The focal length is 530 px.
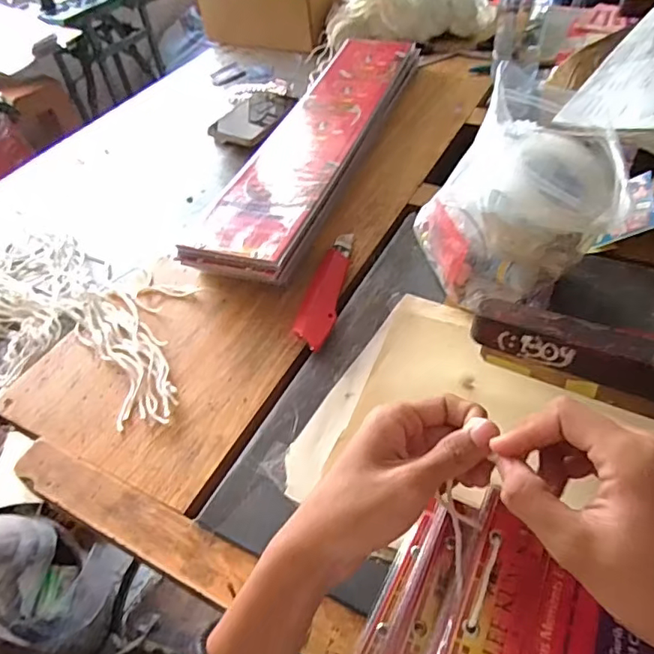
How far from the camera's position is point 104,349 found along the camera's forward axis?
1.594 ft

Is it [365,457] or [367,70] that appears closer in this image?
[365,457]

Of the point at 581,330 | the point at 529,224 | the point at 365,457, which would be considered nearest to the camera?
the point at 365,457

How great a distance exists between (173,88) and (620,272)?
80.6 centimetres

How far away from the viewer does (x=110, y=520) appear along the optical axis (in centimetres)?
37.6

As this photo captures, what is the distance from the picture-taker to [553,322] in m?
0.354

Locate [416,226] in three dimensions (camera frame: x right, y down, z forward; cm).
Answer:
(9.0, -10.0, 52.9)

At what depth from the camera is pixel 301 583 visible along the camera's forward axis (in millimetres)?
277

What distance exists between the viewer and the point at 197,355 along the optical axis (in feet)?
1.580

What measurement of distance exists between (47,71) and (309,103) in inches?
75.65

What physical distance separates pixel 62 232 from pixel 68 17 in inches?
76.63

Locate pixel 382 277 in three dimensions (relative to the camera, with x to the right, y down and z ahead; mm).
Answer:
(55, -49, 526)

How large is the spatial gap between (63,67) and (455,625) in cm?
254.3

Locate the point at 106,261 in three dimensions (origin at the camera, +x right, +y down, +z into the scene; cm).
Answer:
(-25.4, -7.5, 60.6)

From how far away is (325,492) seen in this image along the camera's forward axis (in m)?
0.285

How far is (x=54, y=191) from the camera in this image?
713 millimetres

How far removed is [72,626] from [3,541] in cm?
19.6

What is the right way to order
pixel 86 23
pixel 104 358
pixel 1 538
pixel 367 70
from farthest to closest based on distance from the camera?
pixel 86 23, pixel 1 538, pixel 367 70, pixel 104 358

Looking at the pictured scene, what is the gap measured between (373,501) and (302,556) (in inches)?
1.85

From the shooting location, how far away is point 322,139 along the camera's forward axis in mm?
651

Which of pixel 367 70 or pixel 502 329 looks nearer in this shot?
pixel 502 329

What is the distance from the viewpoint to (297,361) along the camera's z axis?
46.3 cm

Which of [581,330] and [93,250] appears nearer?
[581,330]
